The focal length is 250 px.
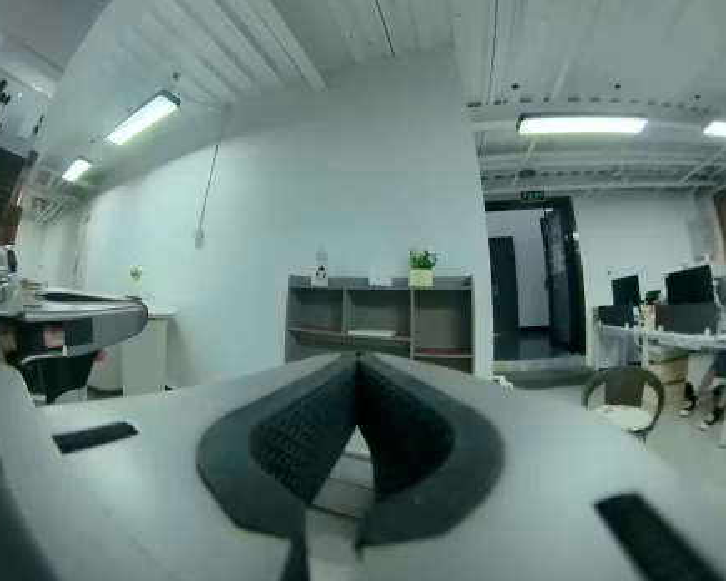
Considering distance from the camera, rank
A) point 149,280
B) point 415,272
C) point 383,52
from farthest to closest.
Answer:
point 149,280 → point 383,52 → point 415,272

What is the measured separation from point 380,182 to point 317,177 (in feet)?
1.293

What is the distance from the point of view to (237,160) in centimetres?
156.5

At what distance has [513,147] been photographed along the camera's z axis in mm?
2186

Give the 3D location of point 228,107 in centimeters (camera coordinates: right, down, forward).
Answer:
(-121.0, -156.6, 166.3)

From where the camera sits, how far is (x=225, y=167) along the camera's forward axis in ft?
5.240

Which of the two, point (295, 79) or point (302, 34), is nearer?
point (302, 34)

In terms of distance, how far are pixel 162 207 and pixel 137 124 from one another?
2.547 feet

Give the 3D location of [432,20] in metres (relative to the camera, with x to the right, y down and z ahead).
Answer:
(0.454, -1.615, 0.955)

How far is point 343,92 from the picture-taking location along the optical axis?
1.324m

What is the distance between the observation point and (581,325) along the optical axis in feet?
9.710

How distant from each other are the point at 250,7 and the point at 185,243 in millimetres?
1737

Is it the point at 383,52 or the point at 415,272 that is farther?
the point at 383,52

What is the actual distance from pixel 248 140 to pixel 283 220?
805 mm

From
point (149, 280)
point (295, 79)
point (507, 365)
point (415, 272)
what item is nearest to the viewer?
point (415, 272)

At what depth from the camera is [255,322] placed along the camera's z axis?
1.437 metres

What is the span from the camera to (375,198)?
1.230 metres

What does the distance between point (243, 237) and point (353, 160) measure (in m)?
0.854

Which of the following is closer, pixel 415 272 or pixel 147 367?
pixel 415 272

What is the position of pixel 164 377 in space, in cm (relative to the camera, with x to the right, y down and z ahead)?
(-132.8, 65.4, 145.6)

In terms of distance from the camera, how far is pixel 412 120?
1.176 meters

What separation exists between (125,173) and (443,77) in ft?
12.399

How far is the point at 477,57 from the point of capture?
1198 mm
